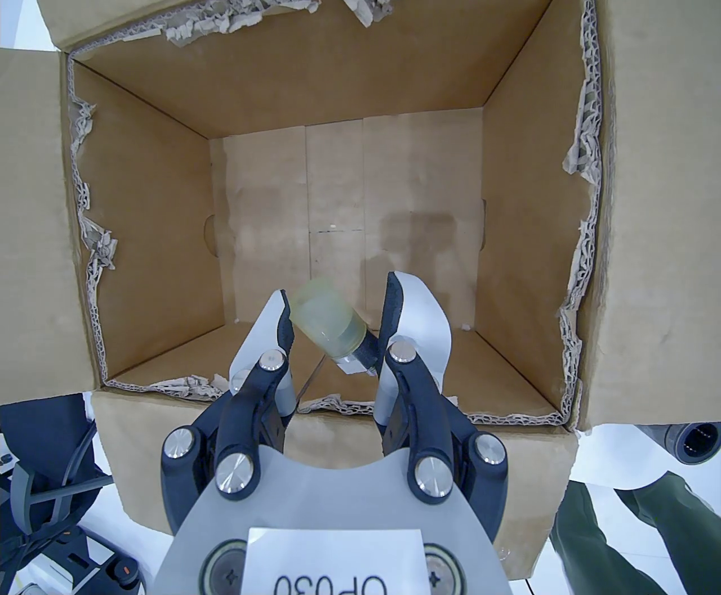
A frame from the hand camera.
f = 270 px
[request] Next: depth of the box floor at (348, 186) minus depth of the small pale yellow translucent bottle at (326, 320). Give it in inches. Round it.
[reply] 7
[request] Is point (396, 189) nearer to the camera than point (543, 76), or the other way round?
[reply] point (543, 76)
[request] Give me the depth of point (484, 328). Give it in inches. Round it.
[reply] 10
